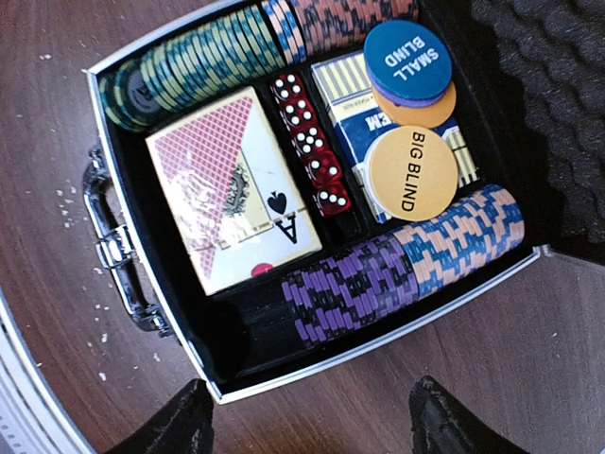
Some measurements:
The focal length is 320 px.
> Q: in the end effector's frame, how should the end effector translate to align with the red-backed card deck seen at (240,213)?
3.4 cm left / 3.0 cm up.
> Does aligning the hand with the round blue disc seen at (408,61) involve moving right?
Yes.
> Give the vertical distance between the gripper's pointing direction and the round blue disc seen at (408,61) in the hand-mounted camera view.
10.5 cm up.
